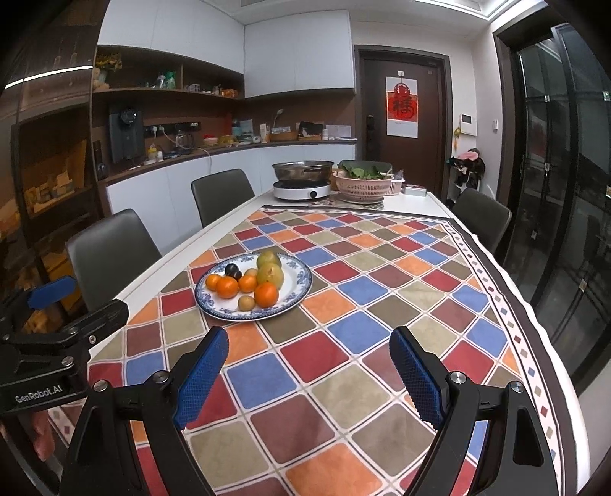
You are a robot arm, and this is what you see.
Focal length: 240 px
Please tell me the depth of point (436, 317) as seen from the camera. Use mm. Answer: 334
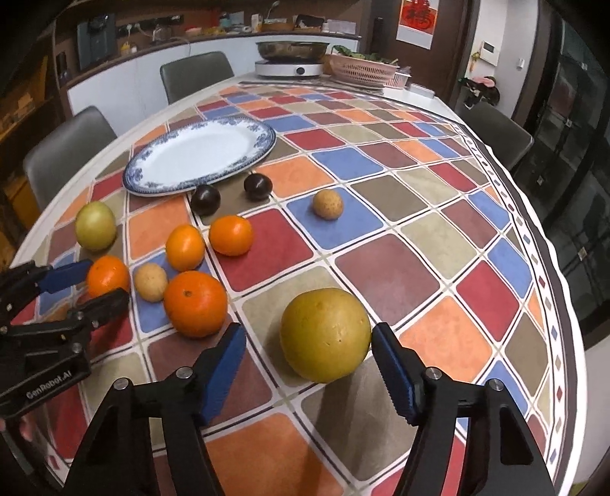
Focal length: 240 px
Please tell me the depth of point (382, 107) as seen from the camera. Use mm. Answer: 469
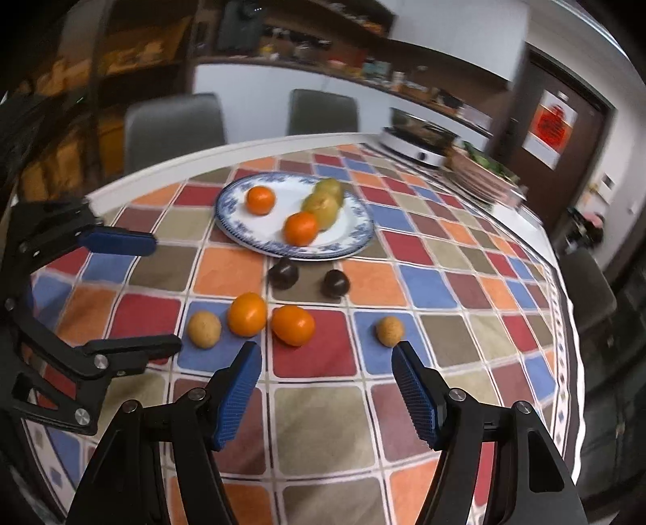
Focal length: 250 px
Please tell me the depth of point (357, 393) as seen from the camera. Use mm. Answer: 181
